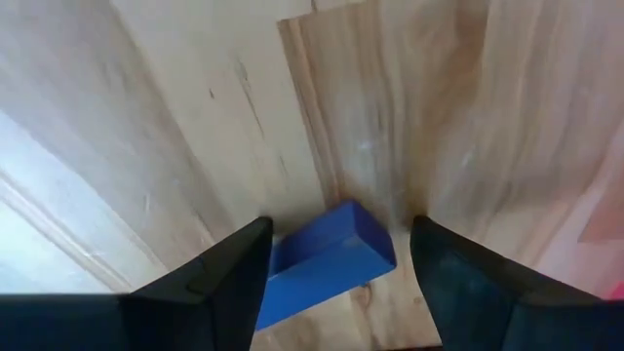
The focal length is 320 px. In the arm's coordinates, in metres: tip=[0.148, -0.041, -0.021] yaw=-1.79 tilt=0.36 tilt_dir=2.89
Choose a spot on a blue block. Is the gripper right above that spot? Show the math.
Blue block: at (327, 262)
Going straight down, the gripper lands at: (343, 233)
Gap right in the picture ≈ -0.006 m
Gap up in the picture ≈ 0.004 m
Picture right, in the arm's axes = (cos(yaw), sin(yaw)) = (cos(-1.79), sin(-1.79)) = (-0.217, -0.976)
Picture up, in the arm's axes = (-sin(yaw), cos(yaw)) = (0.976, -0.217)
Move = gap right × picture right + gap up × picture up = -0.006 × (-0.217, -0.976) + 0.004 × (0.976, -0.217) = (0.005, 0.005) m
Target = tip + move = (0.148, -0.041) + (0.005, 0.005) = (0.153, -0.036) m
Distance to move = √(0.005² + 0.005²) = 0.007 m
Lined up (within 0.02 m)? 0.007 < 0.02, so yes
